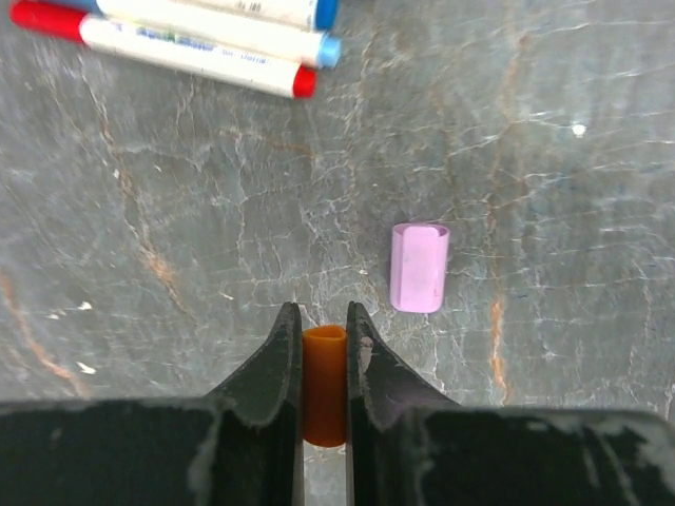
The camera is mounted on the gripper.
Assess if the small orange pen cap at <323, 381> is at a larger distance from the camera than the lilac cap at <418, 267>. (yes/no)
No.
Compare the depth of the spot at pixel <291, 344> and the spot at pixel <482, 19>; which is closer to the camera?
The spot at pixel <291, 344>.
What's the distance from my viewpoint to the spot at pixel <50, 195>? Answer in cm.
22.2 centimeters.
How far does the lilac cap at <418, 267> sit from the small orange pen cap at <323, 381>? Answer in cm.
9.5 centimeters.
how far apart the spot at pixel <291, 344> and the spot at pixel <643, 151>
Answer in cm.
15.9 centimeters.
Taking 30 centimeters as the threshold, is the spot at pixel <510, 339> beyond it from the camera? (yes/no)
No.
